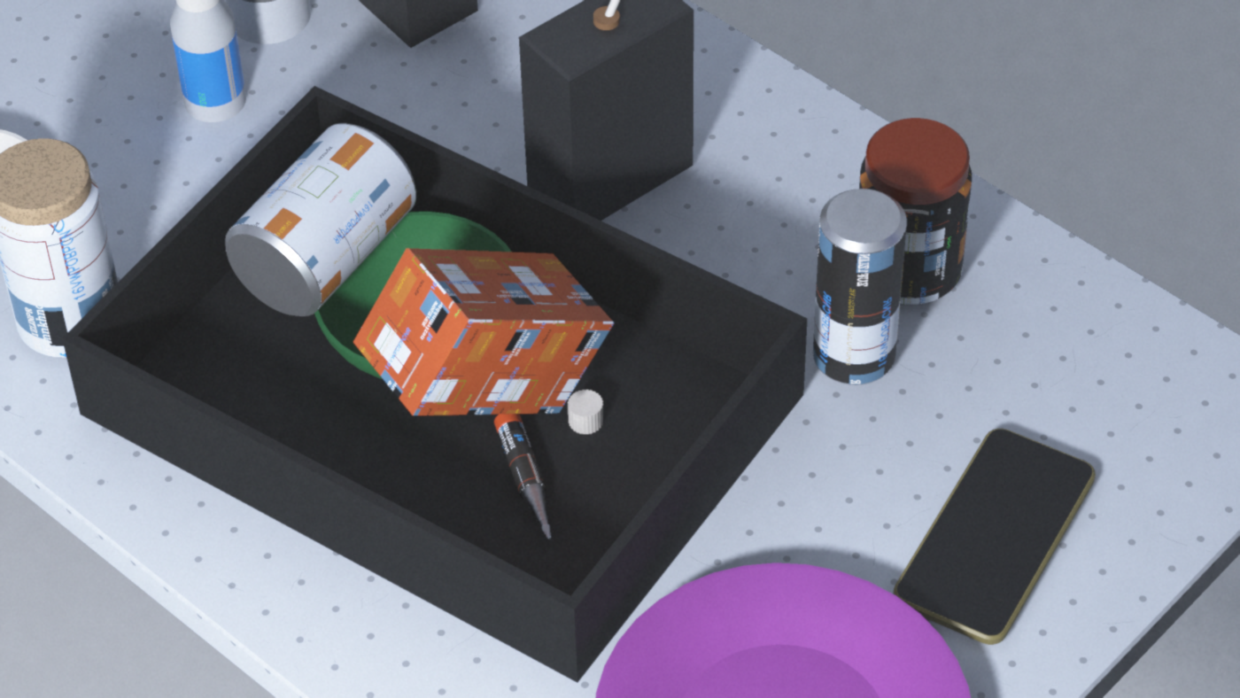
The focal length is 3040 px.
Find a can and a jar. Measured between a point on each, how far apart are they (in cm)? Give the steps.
Can: pixel (321, 220), depth ≈ 187.9 cm
Jar: pixel (926, 199), depth ≈ 190.4 cm
Gap across the image ≈ 37.7 cm
Depth gap = 190.4 − 187.9 = 2.5 cm
Distance = √(gap across the image² + depth gap²) = √(37.7² + 2.5²) = 37.8 cm
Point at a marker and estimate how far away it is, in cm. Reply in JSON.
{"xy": [523, 466], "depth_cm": 187.7}
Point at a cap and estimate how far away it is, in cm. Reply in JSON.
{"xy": [585, 411], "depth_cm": 190.3}
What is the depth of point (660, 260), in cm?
191.4
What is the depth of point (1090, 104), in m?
3.374
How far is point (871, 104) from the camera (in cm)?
338.0
